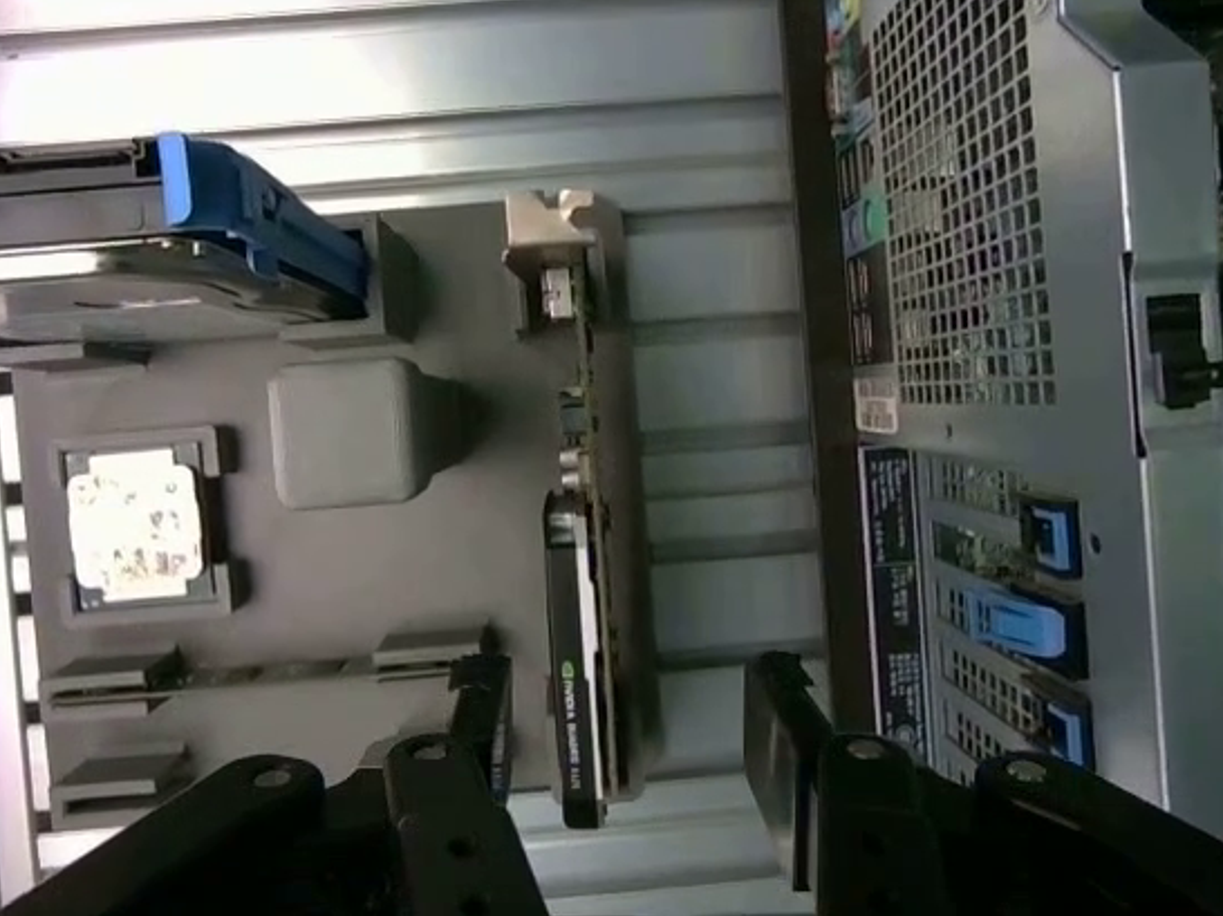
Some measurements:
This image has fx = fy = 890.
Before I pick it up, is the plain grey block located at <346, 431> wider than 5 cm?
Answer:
No
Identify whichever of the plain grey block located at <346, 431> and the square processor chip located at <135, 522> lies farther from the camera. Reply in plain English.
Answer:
Comparing how far the plain grey block located at <346, 431> and the square processor chip located at <135, 522> are from the camera, the farther is the square processor chip.
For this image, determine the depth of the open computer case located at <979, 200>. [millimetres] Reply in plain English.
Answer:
Measured from the camera, the open computer case located at <979, 200> is 205 mm away.
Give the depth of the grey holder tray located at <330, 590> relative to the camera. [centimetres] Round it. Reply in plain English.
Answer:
Seen from the camera, the grey holder tray located at <330, 590> lies at a depth of 31 cm.
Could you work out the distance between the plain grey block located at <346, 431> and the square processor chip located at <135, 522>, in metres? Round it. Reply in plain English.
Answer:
Between the plain grey block located at <346, 431> and the square processor chip located at <135, 522>, the distance is 0.17 m.
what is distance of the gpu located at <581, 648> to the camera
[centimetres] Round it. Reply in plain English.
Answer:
In this image, the depth of the gpu located at <581, 648> is roughly 24 cm.
